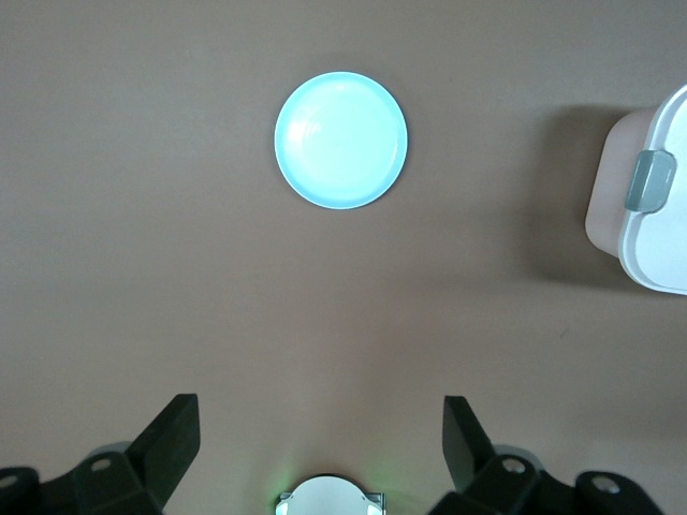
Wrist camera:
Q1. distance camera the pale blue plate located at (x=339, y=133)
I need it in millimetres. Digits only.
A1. 588

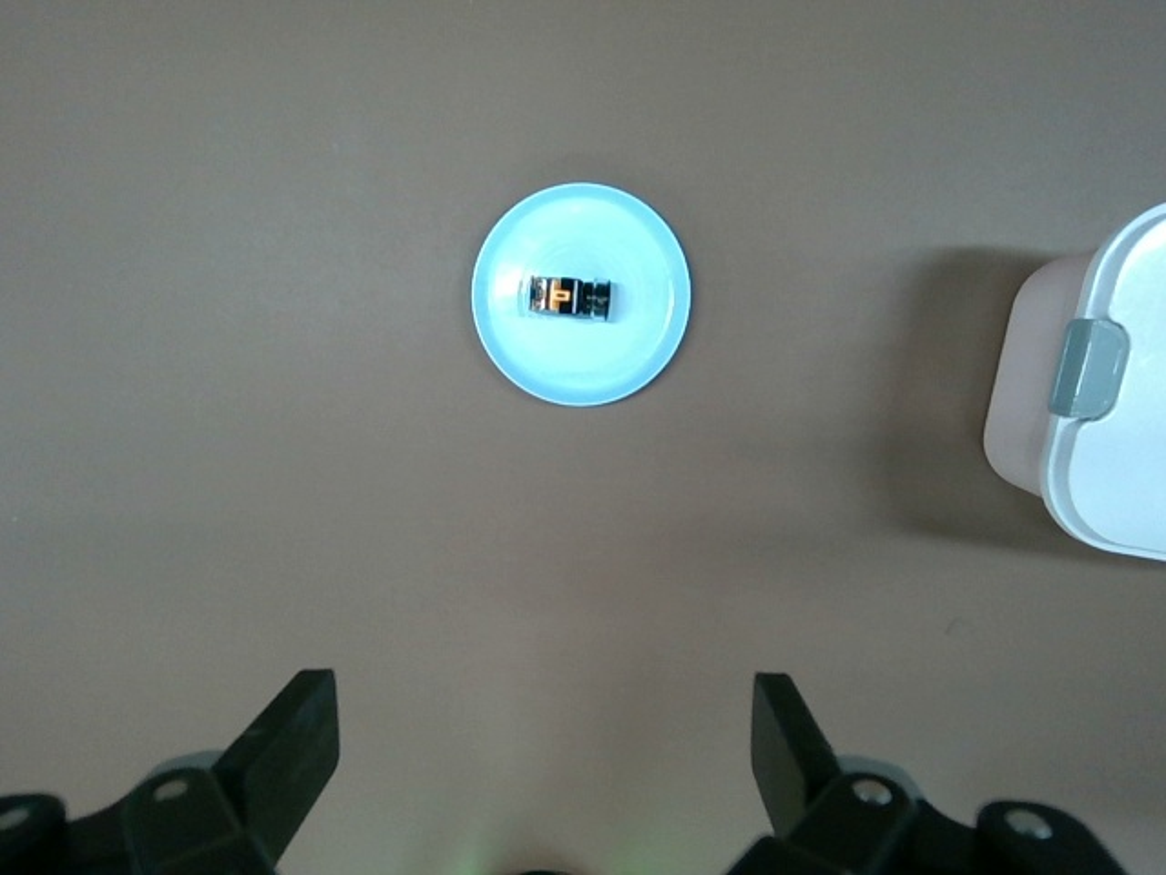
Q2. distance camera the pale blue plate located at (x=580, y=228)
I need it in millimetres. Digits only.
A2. 601

